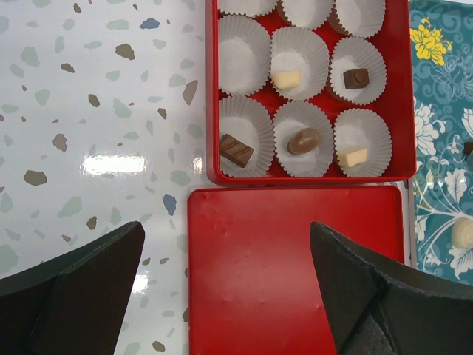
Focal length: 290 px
Is the red box near (395, 105) at a distance of less than 4.9 inches from the tips of the gripper fingers? Answer yes or no. Answer: no
Is the red lid near (255, 301) at a distance of less than 5 inches from the tips of the gripper fingers? Answer yes or no. Answer: no
Is the brown bar near (237, 151) at a distance of less than 3 inches from the tips of the gripper fingers? Answer yes or no. Answer: no
